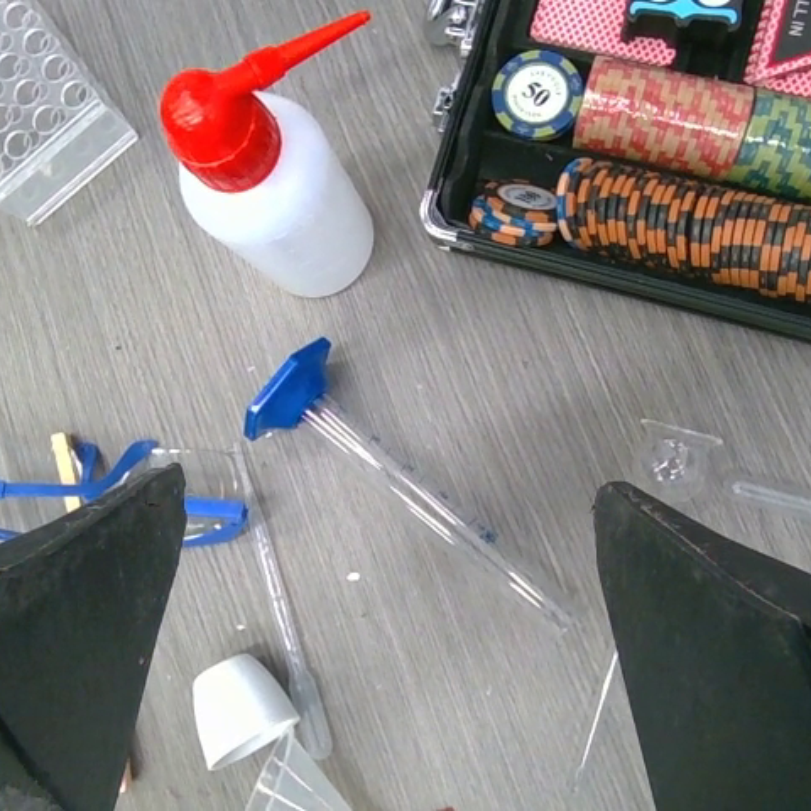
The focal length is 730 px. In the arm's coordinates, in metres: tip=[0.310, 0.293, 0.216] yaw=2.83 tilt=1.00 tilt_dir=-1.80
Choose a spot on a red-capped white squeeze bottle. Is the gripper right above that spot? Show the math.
Red-capped white squeeze bottle: pixel (269, 195)
Going straight down, the gripper lands at: (449, 492)
Offset right in the picture ≈ -0.056 m
Offset up in the picture ≈ 0.103 m
Picture right, in the arm's axes = (cos(yaw), sin(yaw)) = (cos(2.83), sin(2.83)) = (-0.952, 0.307)
Picture up, in the arm's axes = (-sin(yaw), cos(yaw)) = (-0.307, -0.952)
Move = offset right · picture right + offset up · picture up = -0.056 · (-0.952, 0.307) + 0.103 · (-0.307, -0.952) = (0.022, -0.115) m
Target = tip + move = (0.310, 0.293) + (0.022, -0.115) = (0.332, 0.178) m
Length of the move = √(0.022² + (-0.115)²) = 0.117 m
Lined up (within 0.02 m)? 0.117 ≥ 0.02, so no
